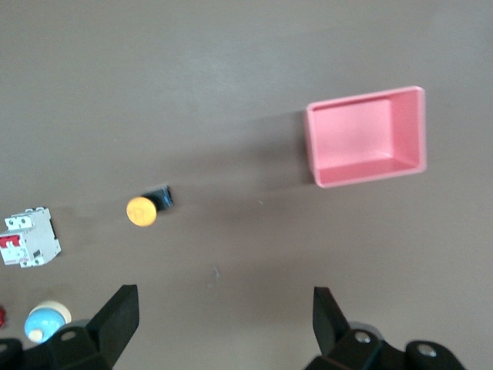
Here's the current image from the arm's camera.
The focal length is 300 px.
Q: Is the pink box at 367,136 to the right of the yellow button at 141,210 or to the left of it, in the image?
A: right
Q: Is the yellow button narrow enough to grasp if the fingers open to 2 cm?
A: no
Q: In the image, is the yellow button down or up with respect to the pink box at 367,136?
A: down
